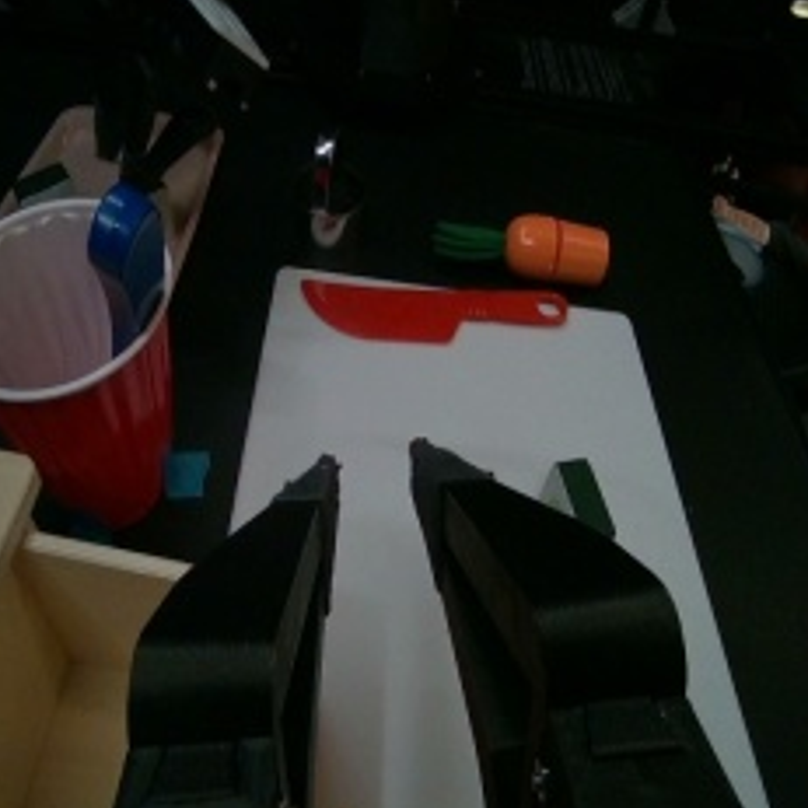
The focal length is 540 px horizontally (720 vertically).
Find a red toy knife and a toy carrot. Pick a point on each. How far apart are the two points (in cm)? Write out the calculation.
Red toy knife: at (407, 306), depth ~ 37.6 cm
Toy carrot: at (519, 246), depth ~ 39.1 cm
Offset in the image plane ~ 8.9 cm
Depth offset = 39.1 - 37.6 = 1.5 cm
Straight-line distance = sqrt(offset in the image plane**2 + depth offset**2) = sqrt(8.9**2 + 1.5**2) = 9.0 cm
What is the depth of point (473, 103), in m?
0.52
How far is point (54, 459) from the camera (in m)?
0.23
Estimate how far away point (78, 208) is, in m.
0.26
